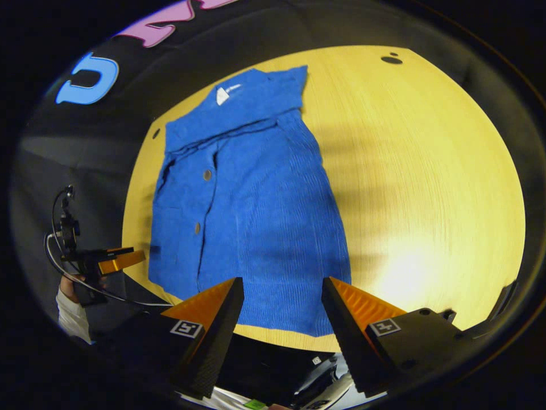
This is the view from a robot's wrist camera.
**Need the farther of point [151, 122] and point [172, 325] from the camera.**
Point [151, 122]

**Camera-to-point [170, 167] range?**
About 404 mm

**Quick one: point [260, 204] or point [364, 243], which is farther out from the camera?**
Point [260, 204]

